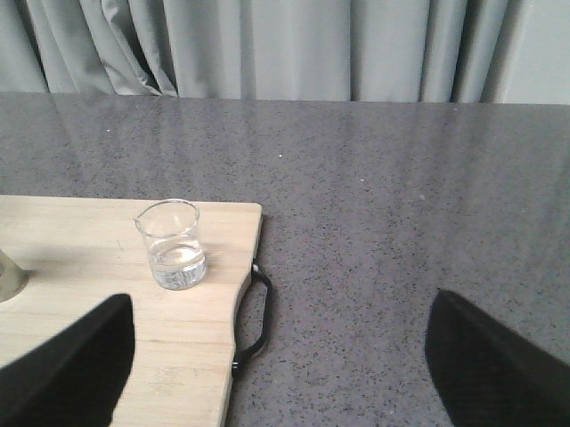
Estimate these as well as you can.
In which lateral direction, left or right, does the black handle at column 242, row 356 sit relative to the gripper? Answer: left
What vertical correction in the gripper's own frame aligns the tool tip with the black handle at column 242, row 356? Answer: down 139 millimetres
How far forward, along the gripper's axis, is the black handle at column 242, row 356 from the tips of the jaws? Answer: 154 millimetres
